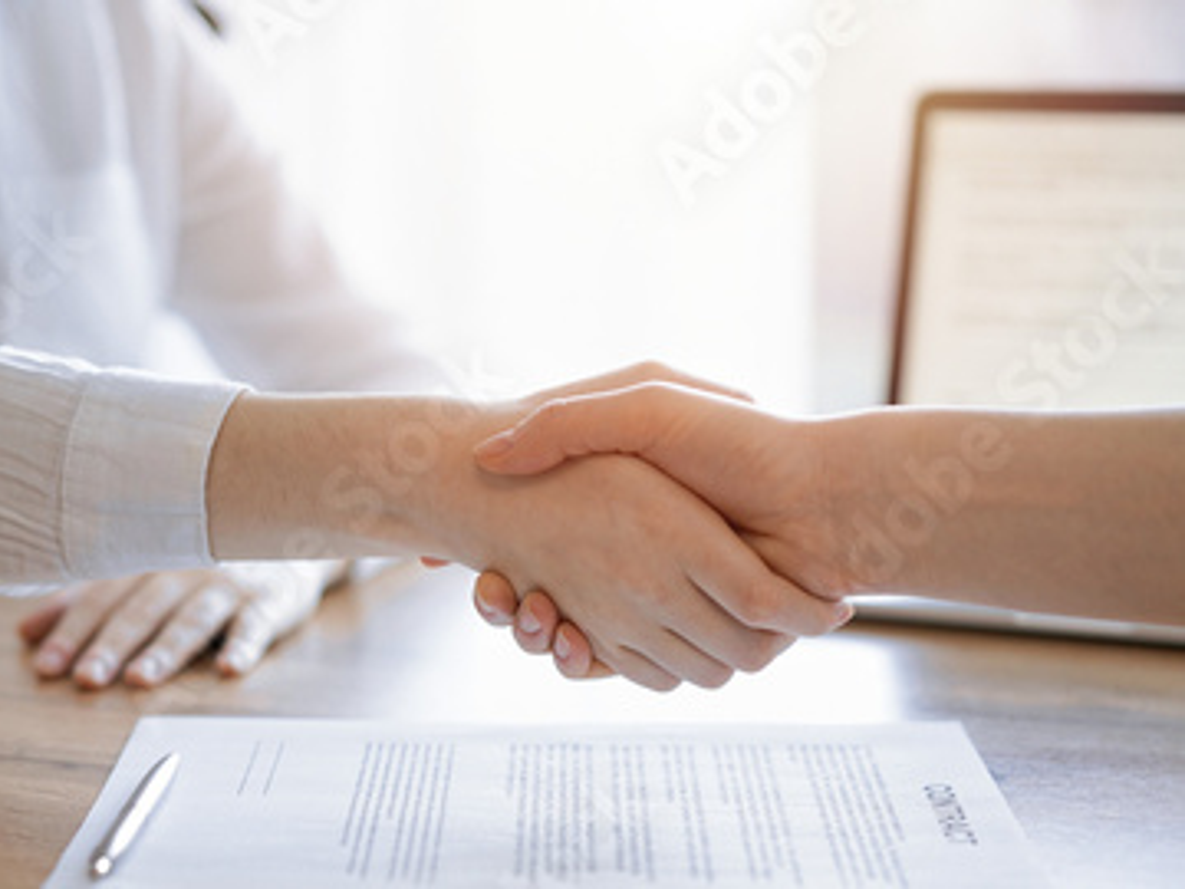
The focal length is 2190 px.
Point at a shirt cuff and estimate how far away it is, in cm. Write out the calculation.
Pixel: (139, 472)
Endpoints: (113, 574), (166, 380)
Apparent size = sqrt((166 - 113)^2 + (574 - 380)^2) = 201 px
True size ≈ 8.5 cm
Distance from the camera = focal length * true size / apparent size = 2190 * 8.5 / 201 = 92.6 cm
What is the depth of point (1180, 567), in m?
0.866
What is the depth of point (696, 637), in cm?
91.3
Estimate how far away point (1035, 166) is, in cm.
115.9
